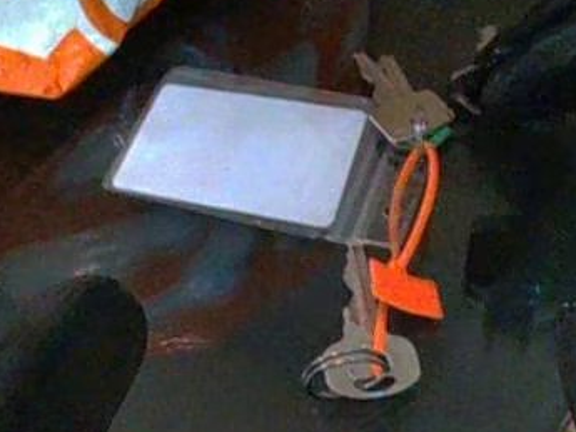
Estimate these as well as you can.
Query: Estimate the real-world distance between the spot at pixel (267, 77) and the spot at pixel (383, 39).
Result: 47 millimeters or so.
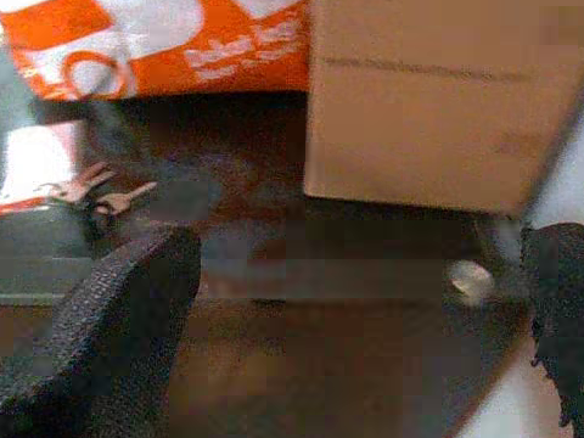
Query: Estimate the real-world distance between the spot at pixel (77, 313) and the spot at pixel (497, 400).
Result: 465 millimeters or so.
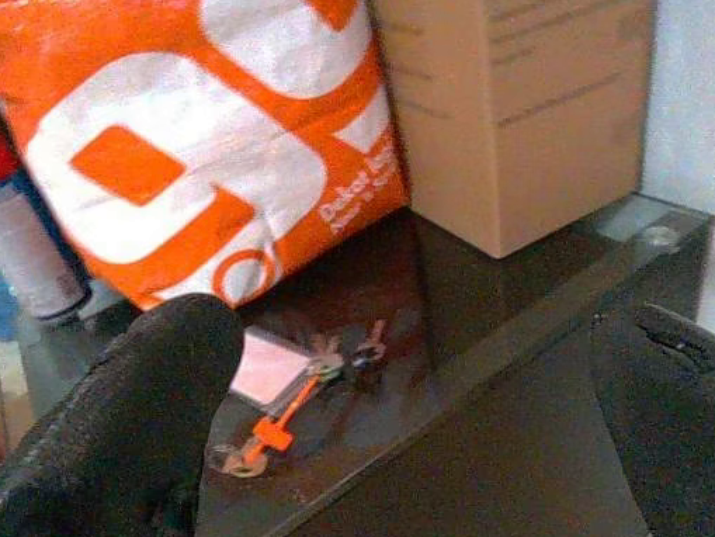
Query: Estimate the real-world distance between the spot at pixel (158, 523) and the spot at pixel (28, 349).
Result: 583 millimeters or so.
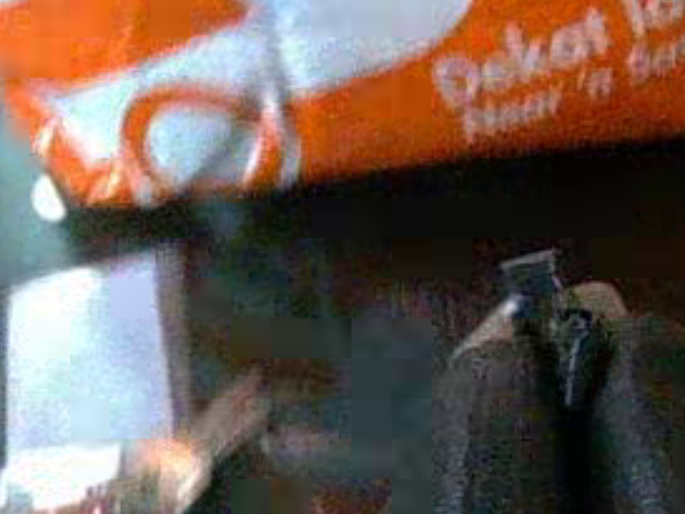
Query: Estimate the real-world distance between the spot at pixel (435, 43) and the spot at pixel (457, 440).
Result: 248 millimeters or so.
